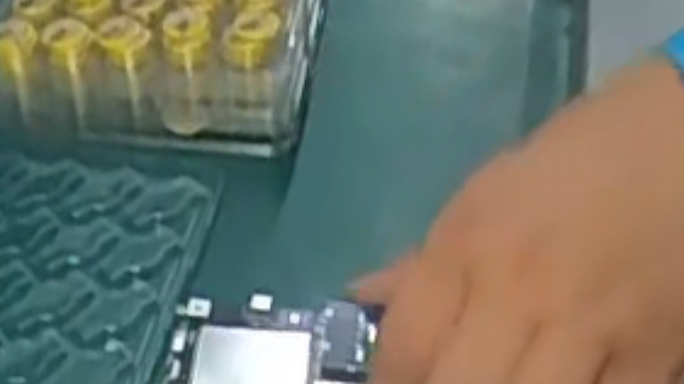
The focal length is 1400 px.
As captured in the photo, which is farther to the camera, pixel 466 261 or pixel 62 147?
pixel 62 147

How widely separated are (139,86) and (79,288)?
99mm

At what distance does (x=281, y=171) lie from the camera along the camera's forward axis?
1.937 ft

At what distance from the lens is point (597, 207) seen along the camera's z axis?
0.437 m

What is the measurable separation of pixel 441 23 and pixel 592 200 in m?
0.235

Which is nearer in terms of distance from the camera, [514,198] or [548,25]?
[514,198]

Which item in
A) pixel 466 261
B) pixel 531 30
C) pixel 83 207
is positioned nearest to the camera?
pixel 466 261

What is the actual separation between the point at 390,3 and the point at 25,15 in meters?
0.169

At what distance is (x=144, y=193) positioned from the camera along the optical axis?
56.4 cm

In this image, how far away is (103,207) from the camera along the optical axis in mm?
555

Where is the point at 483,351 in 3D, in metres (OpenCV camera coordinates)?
(0.041, 0.047, 0.422)

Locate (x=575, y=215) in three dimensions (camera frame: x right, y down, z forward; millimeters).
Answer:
(70, 7, 438)

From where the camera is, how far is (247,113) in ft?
1.903

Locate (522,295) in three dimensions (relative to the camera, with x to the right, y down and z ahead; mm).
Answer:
(53, 31, 429)

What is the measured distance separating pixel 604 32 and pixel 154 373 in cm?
51.6

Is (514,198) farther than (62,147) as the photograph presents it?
No

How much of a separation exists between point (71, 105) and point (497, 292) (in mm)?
235

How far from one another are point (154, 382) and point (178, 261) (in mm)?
62

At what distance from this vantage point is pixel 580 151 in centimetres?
44.6

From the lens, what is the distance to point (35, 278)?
1.717 feet

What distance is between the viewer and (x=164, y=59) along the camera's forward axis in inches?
22.46

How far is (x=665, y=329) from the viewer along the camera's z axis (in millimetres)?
419

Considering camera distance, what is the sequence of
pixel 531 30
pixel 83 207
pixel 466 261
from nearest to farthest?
1. pixel 466 261
2. pixel 83 207
3. pixel 531 30
